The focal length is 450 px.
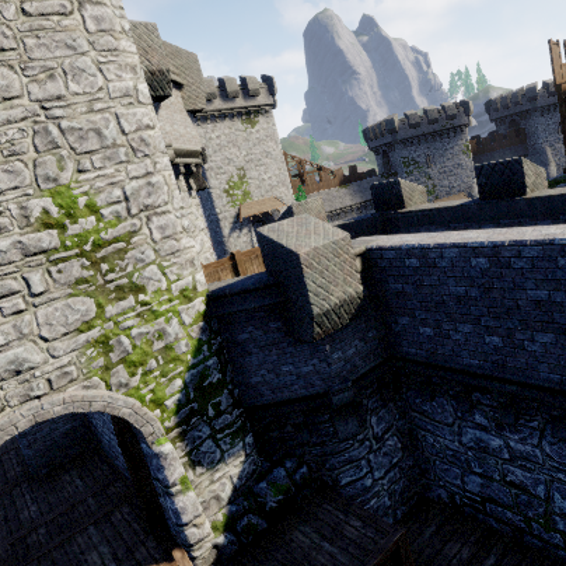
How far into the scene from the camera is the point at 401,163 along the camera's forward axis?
5465 centimetres

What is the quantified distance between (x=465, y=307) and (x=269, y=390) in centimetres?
434

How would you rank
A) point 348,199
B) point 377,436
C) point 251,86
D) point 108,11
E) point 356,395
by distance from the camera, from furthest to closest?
1. point 348,199
2. point 251,86
3. point 377,436
4. point 356,395
5. point 108,11

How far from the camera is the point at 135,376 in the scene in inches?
329

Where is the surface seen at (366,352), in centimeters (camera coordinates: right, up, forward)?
(188, -150, 982)

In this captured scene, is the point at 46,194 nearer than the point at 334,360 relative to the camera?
Yes

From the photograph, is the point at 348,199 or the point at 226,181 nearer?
the point at 226,181

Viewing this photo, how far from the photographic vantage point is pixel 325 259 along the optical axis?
839cm

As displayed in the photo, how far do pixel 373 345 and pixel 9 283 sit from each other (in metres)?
6.81

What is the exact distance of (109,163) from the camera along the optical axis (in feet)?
26.1

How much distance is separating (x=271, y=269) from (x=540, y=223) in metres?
6.74

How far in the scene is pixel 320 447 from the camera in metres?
10.3

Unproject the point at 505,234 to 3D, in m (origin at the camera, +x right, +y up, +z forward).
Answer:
(3.92, 0.86, 7.44)

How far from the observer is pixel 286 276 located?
8556mm

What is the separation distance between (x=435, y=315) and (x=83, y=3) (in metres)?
8.35

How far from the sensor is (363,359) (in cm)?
979

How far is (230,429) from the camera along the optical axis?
31.1 feet

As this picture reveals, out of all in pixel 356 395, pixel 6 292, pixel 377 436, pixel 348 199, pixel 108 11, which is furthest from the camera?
pixel 348 199

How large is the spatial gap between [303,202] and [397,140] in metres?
43.8

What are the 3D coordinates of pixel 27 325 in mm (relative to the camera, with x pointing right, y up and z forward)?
(-3843, -618, 7422)

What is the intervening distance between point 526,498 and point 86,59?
11.8 meters

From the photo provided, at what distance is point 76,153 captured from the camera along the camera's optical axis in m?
7.65

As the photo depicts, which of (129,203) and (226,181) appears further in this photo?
(226,181)
